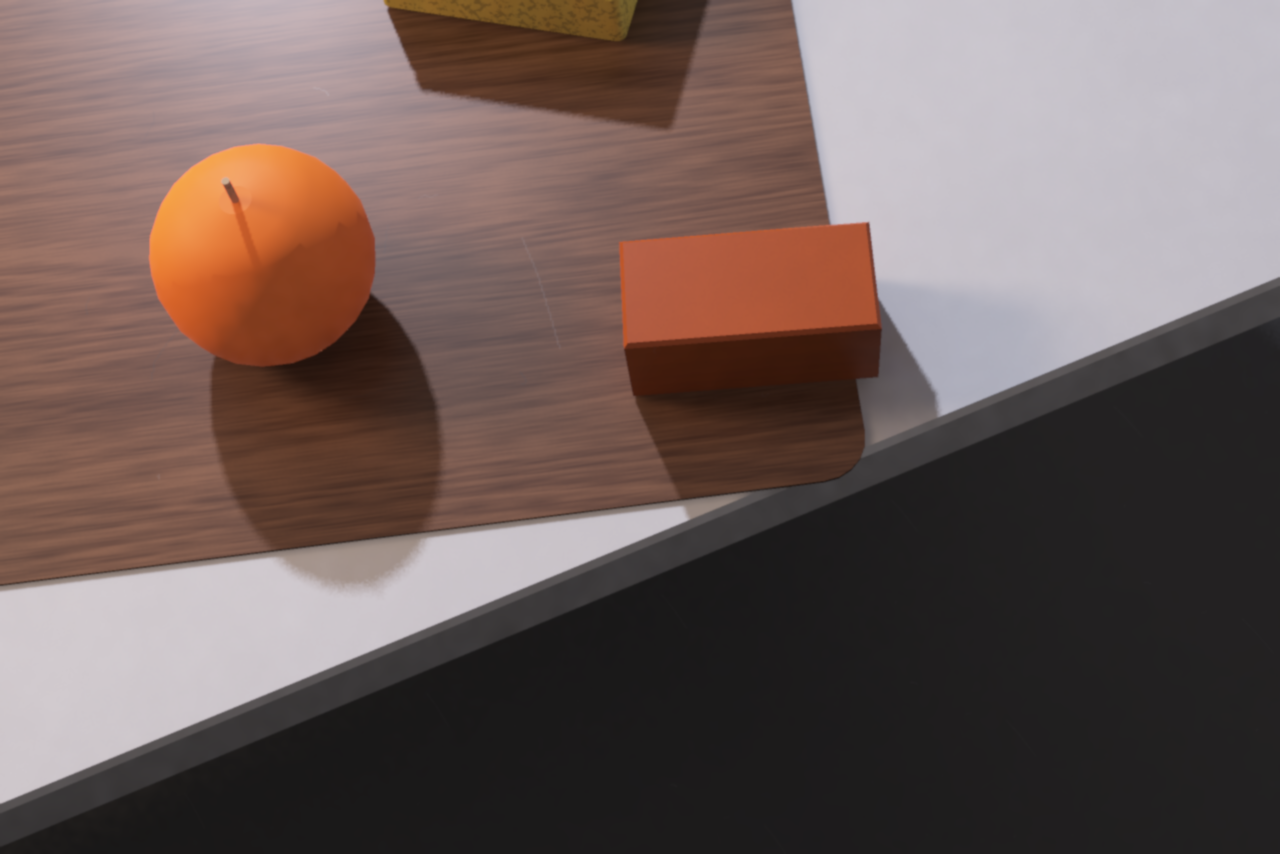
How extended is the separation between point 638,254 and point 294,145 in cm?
14.3

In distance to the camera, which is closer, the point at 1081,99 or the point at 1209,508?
the point at 1081,99

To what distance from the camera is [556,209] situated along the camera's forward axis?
23.69 inches

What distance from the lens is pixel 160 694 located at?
1.773 feet

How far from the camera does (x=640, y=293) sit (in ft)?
1.79

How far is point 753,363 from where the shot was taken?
0.55 meters

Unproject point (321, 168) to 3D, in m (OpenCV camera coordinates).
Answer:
(-0.097, -0.079, 0.554)

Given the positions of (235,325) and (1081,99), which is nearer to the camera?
(235,325)

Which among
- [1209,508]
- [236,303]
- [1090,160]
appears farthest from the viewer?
[1209,508]

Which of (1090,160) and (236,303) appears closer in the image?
(236,303)

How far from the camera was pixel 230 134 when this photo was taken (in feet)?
2.06

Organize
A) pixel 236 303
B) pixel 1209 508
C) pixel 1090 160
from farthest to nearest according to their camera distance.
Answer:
1. pixel 1209 508
2. pixel 1090 160
3. pixel 236 303

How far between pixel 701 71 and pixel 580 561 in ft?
0.60

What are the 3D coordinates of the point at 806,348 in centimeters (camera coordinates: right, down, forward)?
(5.0, -2.3, 54.4)

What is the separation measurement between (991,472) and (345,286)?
93.5 centimetres

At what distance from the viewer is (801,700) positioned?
134.2 cm

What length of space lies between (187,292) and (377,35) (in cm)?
14.6

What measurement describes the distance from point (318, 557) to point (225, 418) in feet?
0.19

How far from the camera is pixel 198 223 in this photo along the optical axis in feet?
1.76

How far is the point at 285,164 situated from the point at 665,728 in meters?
0.86

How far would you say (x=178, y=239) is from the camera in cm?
53.9

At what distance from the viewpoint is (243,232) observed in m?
0.53

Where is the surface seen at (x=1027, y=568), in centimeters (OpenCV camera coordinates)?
(29.2, 10.6, 137.2)
